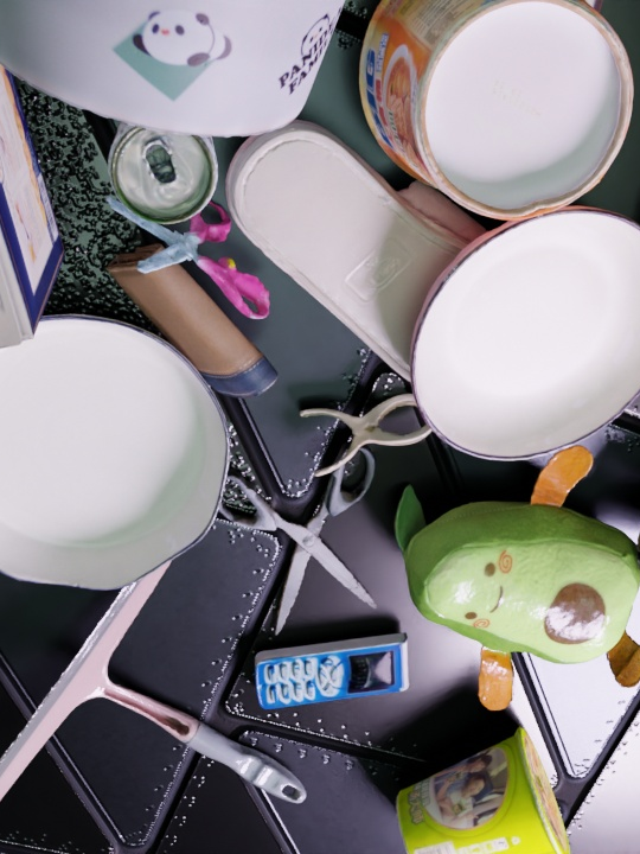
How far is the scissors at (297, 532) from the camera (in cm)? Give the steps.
Edges: (370, 452), (275, 634)
Actual span across the line of sight ≈ 15.7 cm
Apparent span = sqrt((370 - 275)^2 + (634 - 452)^2) = 205 px
Focal length ≈ 1090 px
Depth = focal length * actual span / apparent span = 1090 * 15.7 / 205 = 83.5 cm
